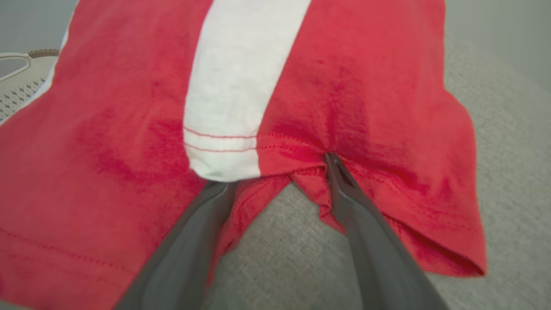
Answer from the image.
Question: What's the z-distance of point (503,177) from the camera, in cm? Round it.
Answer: 10 cm

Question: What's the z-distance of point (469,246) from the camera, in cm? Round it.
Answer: 8 cm

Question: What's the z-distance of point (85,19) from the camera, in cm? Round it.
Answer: 13 cm

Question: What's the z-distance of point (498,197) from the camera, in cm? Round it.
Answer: 9 cm

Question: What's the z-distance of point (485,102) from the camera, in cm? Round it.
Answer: 12 cm

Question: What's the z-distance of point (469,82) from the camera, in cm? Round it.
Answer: 13 cm

